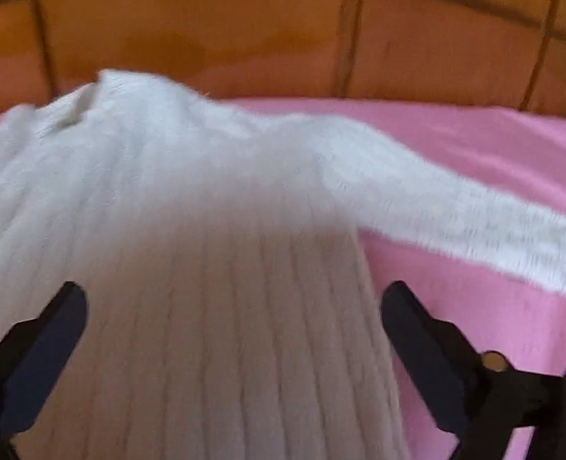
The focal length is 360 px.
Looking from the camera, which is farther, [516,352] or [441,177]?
[441,177]

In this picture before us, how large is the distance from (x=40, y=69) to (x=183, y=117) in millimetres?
225

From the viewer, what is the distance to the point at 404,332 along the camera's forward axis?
9.8 centimetres

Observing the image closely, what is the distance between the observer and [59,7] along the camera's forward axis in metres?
0.292

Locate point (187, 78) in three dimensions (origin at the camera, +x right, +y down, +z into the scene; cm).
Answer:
(-11.2, -18.0, 39.4)

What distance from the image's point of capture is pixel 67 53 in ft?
1.094

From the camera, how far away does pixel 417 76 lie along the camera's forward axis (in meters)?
0.446

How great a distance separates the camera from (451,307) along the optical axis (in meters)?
0.212

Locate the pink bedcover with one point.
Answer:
(554, 168)

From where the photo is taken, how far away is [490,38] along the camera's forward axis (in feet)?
1.331

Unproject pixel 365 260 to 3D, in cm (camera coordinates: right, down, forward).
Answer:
(5.4, 2.1, 23.0)

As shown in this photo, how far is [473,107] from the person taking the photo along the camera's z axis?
0.496 m

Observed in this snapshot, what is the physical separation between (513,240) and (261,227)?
0.658 feet

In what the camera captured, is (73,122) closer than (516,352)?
No

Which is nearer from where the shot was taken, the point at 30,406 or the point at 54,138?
the point at 30,406

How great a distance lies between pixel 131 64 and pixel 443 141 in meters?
0.373

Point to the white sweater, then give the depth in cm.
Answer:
(138, 203), 24.2 cm

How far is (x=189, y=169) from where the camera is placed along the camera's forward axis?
0.894 feet

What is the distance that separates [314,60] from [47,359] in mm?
425

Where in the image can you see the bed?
(525, 168)
